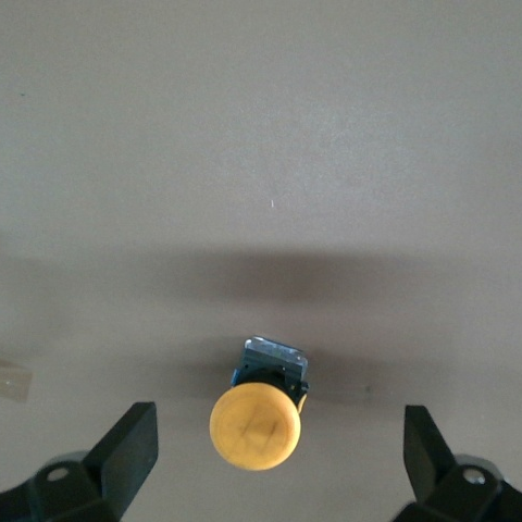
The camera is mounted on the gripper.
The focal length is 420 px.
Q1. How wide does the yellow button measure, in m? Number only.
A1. 0.038

